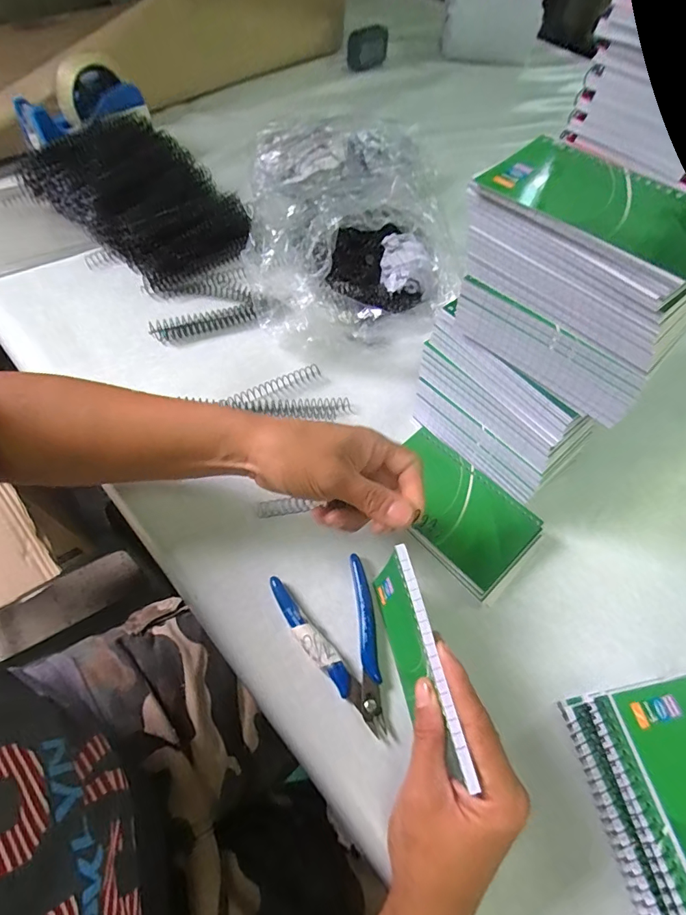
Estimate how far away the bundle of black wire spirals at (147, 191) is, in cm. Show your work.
Edges: (64, 135), (229, 261)
Physical size ≈ 24.7 cm
Size in pixels = √((229 − 64)² + (261 − 135)²) = 208 px
Focal length ≈ 440 px
Depth = focal length × physical size / size in pixels = 440 × 24.7 / 208 = 52.2 cm
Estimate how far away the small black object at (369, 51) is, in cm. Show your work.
Edges: (367, 26), (367, 71)
Physical size ≈ 8.3 cm
Size in pixels = 71 − 26 = 45 px
Depth = focal length × physical size / size in pixels = 440 × 8.3 / 45 = 81.2 cm
